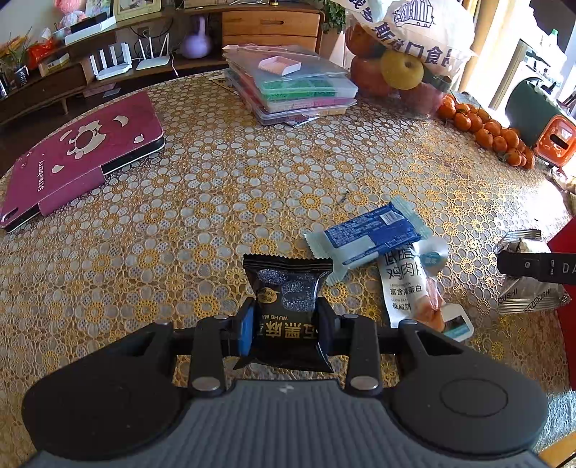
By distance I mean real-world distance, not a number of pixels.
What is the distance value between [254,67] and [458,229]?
0.32 m

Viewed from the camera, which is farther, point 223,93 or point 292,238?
point 223,93

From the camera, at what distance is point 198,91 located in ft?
1.19

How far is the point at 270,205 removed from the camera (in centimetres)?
24.5

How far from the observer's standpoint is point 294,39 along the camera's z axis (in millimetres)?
1130

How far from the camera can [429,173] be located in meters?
0.30

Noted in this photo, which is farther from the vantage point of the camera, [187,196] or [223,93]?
[223,93]

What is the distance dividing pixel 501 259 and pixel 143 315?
0.28 m

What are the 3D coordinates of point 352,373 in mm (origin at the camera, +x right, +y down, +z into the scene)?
(18, 35, 64)

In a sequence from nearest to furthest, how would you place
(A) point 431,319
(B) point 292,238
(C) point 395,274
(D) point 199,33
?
(A) point 431,319, (C) point 395,274, (B) point 292,238, (D) point 199,33

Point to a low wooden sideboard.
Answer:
(67,77)

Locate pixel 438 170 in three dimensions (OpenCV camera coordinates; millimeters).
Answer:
(198, -91, 302)

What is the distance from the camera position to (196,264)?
8.14 inches

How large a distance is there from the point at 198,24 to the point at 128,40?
501 mm

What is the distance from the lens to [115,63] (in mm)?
1128

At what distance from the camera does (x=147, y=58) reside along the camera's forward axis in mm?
1191

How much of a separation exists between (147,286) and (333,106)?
12.21 inches

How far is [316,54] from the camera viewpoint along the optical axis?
1.186 ft
